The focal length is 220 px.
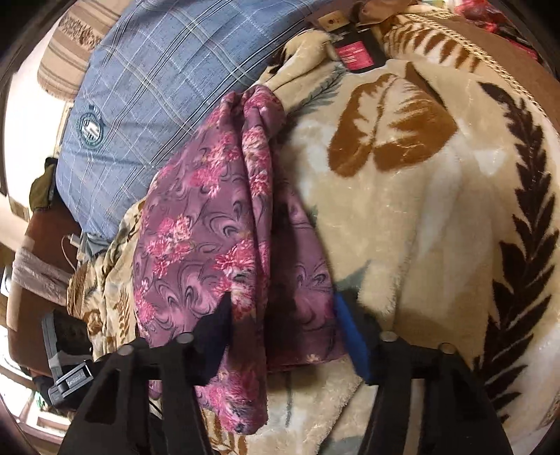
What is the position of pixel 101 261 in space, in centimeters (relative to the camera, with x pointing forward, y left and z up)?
(51.7, 61.4, -7.2)

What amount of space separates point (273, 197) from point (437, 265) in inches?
4.36

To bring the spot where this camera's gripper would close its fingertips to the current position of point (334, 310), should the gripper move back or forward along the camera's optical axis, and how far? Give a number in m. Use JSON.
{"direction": "back", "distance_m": 0.023}

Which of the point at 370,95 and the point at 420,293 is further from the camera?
the point at 370,95

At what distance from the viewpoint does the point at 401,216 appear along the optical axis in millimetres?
93

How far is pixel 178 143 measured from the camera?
1.222 feet

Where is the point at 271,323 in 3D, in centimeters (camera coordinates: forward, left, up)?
(11.7, 0.9, -4.8)

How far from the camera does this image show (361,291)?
0.101 m

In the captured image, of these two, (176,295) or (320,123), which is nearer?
(176,295)

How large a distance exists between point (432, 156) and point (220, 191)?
13.2 cm

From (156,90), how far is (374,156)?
43.6 centimetres

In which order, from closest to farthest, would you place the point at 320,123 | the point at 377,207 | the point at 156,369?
the point at 156,369
the point at 377,207
the point at 320,123

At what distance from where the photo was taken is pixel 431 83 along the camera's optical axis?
0.110 m

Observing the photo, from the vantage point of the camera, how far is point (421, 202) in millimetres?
87

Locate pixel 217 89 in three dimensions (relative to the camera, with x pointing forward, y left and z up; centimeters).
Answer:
(28.5, 11.5, 25.3)

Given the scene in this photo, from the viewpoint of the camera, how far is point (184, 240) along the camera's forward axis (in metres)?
0.153

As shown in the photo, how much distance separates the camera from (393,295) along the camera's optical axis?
0.090m

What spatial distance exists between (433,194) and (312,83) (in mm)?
223

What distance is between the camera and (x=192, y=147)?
0.616 feet

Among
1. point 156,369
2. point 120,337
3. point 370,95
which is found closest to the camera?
point 156,369

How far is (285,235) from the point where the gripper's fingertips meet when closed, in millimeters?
40

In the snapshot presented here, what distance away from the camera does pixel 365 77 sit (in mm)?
158

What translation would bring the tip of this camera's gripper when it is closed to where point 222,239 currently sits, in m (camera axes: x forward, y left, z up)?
(0.002, 0.041, 0.037)

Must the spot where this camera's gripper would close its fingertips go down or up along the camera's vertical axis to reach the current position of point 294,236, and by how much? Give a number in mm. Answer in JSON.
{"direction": "up", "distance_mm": 39}

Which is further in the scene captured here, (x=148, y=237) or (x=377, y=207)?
(x=148, y=237)

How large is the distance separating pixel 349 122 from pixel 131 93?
46.6 cm

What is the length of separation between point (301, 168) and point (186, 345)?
142 millimetres
